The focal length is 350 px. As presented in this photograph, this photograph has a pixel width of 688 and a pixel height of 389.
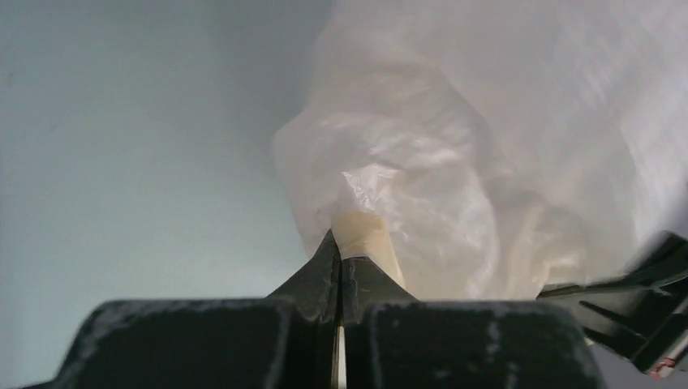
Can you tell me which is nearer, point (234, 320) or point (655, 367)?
point (234, 320)

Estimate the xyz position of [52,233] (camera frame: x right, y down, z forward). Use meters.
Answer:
(-0.246, 0.032, 0.289)

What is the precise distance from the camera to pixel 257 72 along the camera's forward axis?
14.69 inches

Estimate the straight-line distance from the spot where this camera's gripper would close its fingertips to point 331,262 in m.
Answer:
0.045

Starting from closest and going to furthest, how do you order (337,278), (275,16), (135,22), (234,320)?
1. (234,320)
2. (337,278)
3. (135,22)
4. (275,16)

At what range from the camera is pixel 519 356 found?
30 mm

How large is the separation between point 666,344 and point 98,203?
46.8 centimetres

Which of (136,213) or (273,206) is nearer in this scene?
(136,213)

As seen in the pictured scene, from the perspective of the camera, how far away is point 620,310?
0.277m

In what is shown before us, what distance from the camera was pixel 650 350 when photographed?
0.260m

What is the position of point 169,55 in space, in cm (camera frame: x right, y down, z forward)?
(-16.6, -13.2, 32.5)

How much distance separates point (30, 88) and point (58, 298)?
175mm

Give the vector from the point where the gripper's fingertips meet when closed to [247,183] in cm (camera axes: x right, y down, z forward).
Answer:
(-10.5, -3.1, 22.9)

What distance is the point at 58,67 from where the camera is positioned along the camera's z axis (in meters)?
0.282

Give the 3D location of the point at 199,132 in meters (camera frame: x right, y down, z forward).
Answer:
(-0.146, -0.063, 0.346)

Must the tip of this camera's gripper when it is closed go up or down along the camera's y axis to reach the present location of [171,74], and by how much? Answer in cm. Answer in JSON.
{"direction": "up", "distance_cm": 13.3}

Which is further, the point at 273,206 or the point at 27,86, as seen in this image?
the point at 273,206

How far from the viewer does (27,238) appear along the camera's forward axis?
0.281 metres

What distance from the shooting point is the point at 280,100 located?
391mm

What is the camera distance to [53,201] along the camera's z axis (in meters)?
0.288

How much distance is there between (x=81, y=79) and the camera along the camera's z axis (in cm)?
29.0

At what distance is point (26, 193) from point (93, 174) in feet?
0.154

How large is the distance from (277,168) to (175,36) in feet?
0.530

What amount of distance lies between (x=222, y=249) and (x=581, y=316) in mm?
340

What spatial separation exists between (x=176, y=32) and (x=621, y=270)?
0.445 m

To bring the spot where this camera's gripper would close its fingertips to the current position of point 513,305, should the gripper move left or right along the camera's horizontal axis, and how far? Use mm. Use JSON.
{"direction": "right", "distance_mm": 18}

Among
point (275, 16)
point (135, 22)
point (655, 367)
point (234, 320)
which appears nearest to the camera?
point (234, 320)
